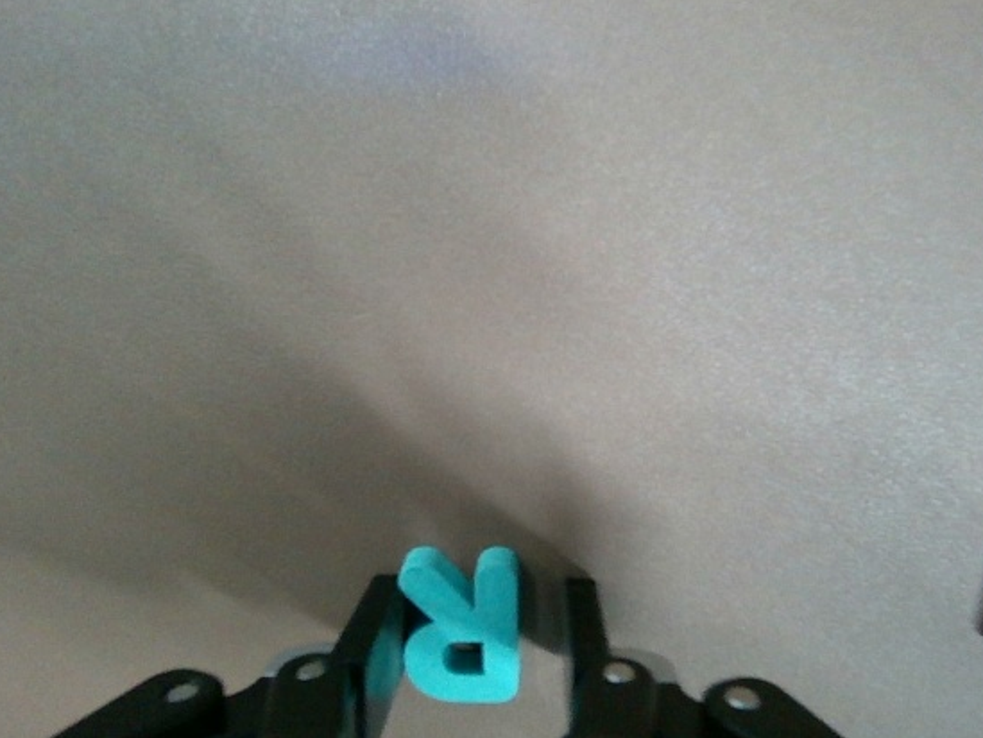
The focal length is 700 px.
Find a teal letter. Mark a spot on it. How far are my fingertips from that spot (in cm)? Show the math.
Where the fingertips would meet: pixel (484, 639), depth ≈ 16.4 cm
Teal letter: pixel (461, 660), depth ≈ 15.0 cm
Ahead = object depth - fingertip depth = 15.0 - 16.4 = -1.4 cm
Right of the fingertips ≈ -0.4 cm
Down from the fingertips ≈ -0.1 cm
Distance = √(ahead² + right² + down²) = √((-1.4)² + (-0.4)² + (-0.1)²) = 1.5 cm
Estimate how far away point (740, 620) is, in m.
0.157
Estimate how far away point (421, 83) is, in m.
0.132
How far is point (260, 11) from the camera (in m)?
0.129
